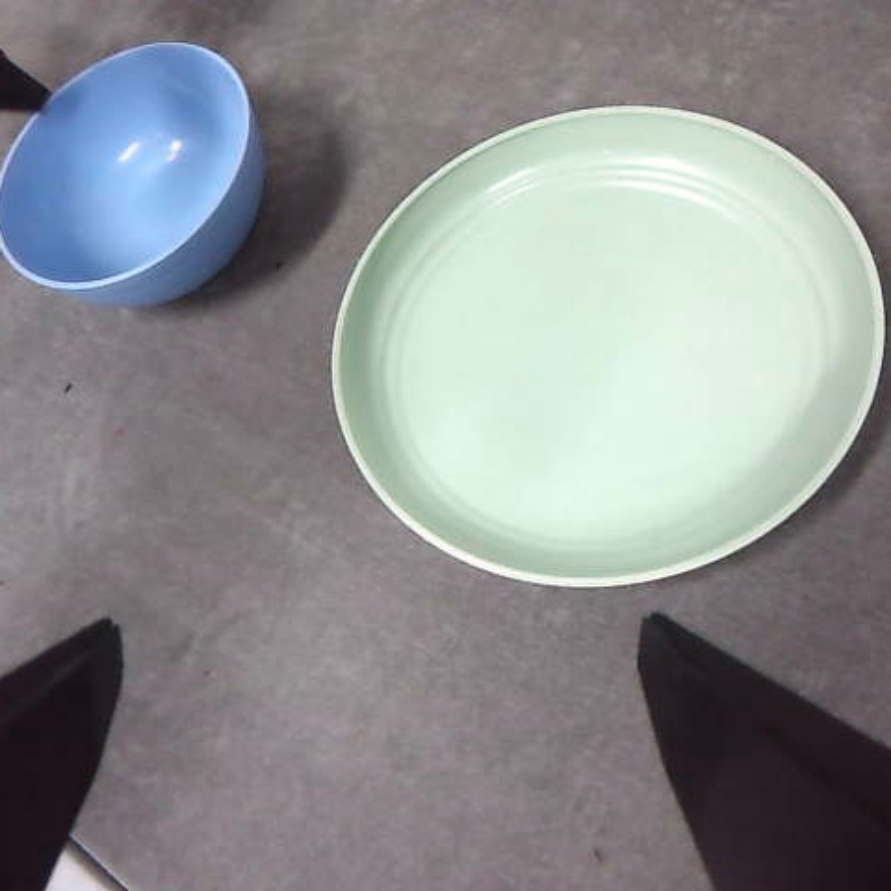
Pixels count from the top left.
Seen from the wrist camera, the empty plate near column 607, row 342 is offset from the fingertips by nine centimetres to the right.
Seen from the wrist camera, the bowl near column 134, row 177 is offset from the fingertips by thirteen centimetres to the left.
From the lens, the empty plate near column 607, row 342 is about thirty-three centimetres away.
The gripper's remaining advance to be level with the bowl near column 134, row 177 is thirty-five centimetres.
For the arm to point straight at the bowl near column 134, row 177, its up/down shift in the gripper's own frame is four centimetres up.
